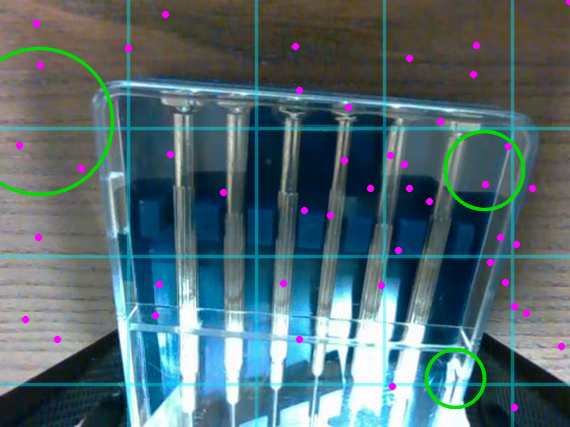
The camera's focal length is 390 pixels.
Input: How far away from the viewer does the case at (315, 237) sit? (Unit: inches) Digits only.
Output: 2.8
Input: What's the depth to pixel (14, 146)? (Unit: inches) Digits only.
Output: 3.2
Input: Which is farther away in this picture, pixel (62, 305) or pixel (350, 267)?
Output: pixel (62, 305)
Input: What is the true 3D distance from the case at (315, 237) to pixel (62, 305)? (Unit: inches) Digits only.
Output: 2.6
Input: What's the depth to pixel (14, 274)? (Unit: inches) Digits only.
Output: 3.7
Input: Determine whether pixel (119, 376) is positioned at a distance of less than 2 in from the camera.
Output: no
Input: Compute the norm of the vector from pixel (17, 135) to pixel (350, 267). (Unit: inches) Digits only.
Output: 2.8
